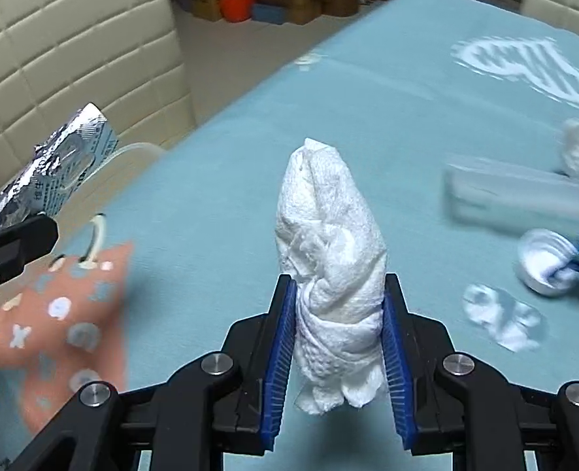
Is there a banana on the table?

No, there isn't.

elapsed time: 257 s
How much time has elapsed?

The elapsed time is 257 s.

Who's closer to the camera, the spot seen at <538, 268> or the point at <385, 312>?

point at <385, 312>

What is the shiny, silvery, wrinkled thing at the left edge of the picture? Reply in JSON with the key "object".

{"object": "crumpled foil"}

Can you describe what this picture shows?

A black gripper with blue-lined fingers is around a crumpled white piece of tissue above a light blue surface, with various blurry items scattered around and a piece of shiny foil on the left.

